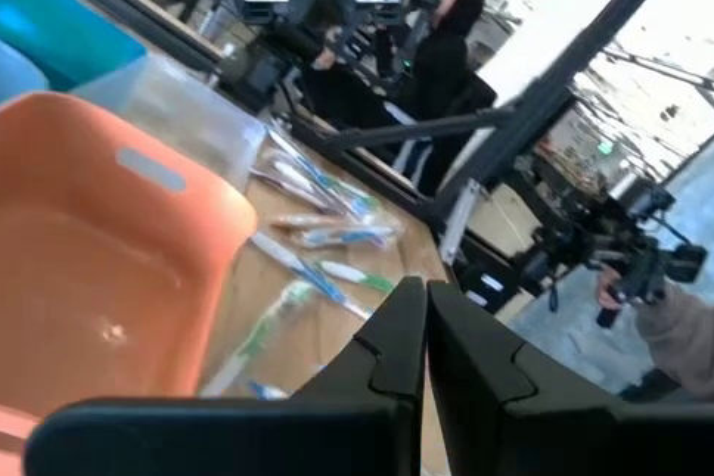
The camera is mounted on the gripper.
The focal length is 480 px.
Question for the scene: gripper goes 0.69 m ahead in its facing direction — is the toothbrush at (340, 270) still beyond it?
no
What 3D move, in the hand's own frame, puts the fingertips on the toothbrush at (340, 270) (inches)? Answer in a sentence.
The gripper should go 2.0 in left, 6.4 in down and 14.1 in forward.
